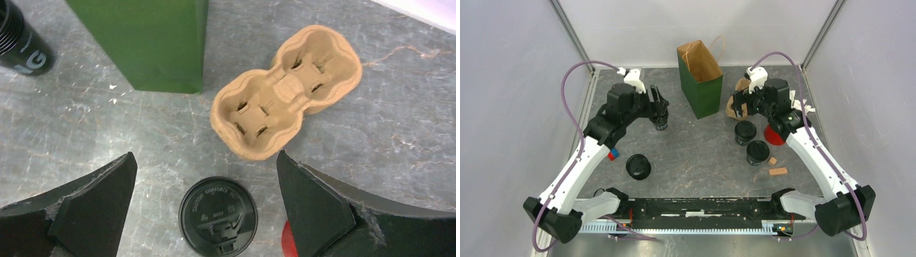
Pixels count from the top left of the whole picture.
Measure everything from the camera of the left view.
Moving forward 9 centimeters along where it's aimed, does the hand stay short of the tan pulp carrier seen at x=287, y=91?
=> yep
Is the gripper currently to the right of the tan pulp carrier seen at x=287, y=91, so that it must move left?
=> nope
